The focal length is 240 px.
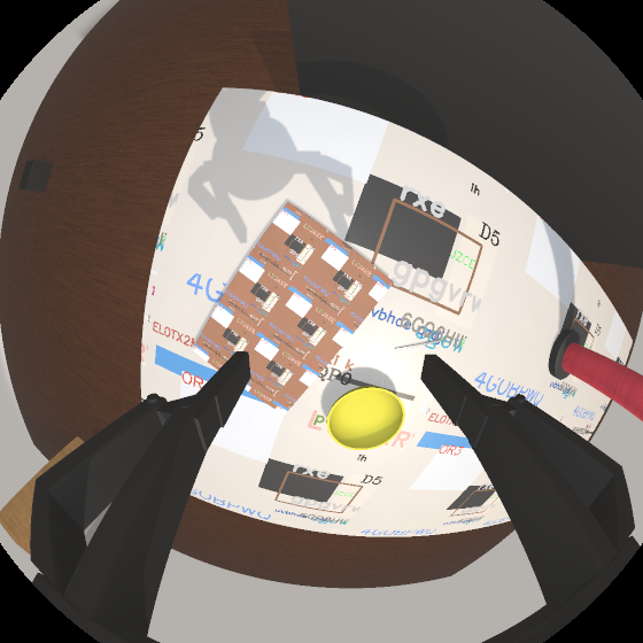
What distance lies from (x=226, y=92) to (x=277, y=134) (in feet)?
0.366

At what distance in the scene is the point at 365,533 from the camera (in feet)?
1.223

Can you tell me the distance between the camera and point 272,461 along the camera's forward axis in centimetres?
31.5

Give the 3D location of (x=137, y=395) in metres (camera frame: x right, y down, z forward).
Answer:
(-1.348, 0.542, 1.363)

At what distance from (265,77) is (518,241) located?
1600mm

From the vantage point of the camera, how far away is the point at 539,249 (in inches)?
9.46

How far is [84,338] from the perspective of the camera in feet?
4.154

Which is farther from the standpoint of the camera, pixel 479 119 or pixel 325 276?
pixel 479 119

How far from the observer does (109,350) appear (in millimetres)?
1285

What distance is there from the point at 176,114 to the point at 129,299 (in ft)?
4.021

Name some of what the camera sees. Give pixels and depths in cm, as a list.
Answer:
- bowl [365, 418]: 29.1 cm
- book [292, 307]: 24.9 cm

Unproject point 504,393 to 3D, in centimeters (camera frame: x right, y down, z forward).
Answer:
(28.5, 11.2, 29.2)

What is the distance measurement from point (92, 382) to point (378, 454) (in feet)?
7.548

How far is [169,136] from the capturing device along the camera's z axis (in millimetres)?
965

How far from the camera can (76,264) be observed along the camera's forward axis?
44.57 inches

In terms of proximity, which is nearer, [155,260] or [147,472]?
[147,472]

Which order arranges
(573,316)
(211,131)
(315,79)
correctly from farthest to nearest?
(315,79)
(573,316)
(211,131)

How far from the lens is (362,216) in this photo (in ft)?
0.784
